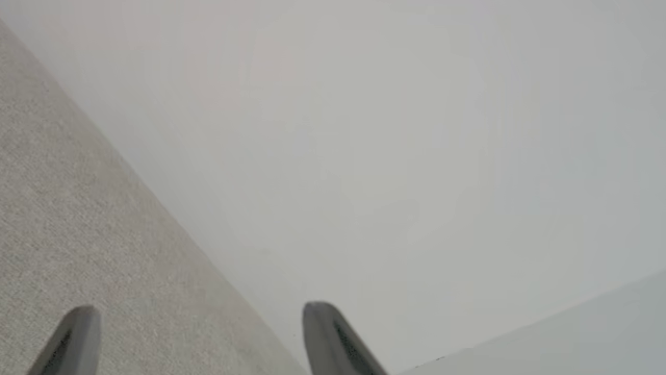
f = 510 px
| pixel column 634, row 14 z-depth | 61 cm |
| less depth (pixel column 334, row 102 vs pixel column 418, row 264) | pixel column 334, row 102 |
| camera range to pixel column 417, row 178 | 66 cm |
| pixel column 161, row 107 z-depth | 54 cm |
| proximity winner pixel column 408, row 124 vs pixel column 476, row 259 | pixel column 408, row 124 |
